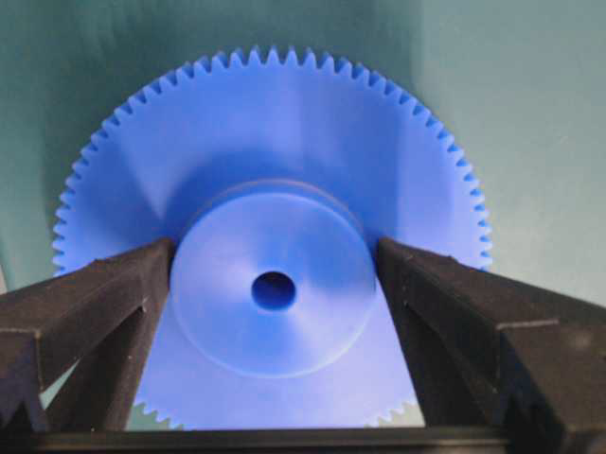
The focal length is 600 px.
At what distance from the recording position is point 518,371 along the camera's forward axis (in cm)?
8.9

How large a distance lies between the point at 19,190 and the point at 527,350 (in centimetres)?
14.3

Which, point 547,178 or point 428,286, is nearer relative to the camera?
point 428,286

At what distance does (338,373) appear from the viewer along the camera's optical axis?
174 millimetres

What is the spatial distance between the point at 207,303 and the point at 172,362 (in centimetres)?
2.5

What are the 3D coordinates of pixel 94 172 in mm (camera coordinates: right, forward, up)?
(-51, 155, 13)

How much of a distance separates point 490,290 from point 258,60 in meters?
0.078

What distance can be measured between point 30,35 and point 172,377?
0.331ft

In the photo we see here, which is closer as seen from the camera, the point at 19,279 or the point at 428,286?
the point at 428,286

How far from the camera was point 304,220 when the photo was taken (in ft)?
0.496

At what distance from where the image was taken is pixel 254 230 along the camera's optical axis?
15.2 cm

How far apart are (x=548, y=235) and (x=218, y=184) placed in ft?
0.329

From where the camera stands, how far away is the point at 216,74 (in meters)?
0.148

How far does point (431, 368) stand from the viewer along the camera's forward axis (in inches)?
5.22

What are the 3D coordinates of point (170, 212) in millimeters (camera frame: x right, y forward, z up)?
(-32, 158, 3)

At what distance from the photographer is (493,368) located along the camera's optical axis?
0.097 metres

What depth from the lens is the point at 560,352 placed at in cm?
9.0

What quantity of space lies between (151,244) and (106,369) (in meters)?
0.035

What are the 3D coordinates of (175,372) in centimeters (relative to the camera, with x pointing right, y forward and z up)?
(-3.3, 17.2, -4.3)

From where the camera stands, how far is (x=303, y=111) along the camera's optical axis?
15.2 cm
